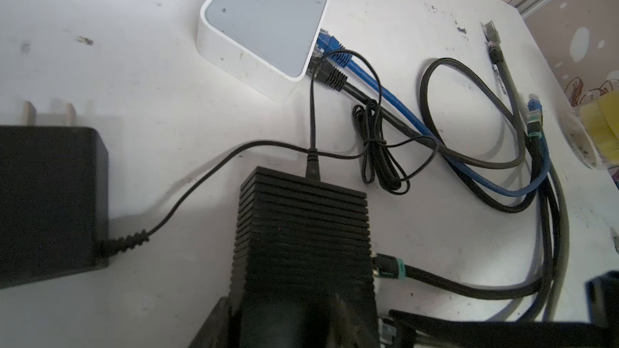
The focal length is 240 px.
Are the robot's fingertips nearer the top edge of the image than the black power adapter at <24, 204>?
No.
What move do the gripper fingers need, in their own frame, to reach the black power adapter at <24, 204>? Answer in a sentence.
Move 8.1 cm to the left, 4.6 cm up and 0.2 cm forward.
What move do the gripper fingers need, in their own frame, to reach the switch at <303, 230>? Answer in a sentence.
Move 1.1 cm to the right, 1.8 cm up and 2.3 cm forward.
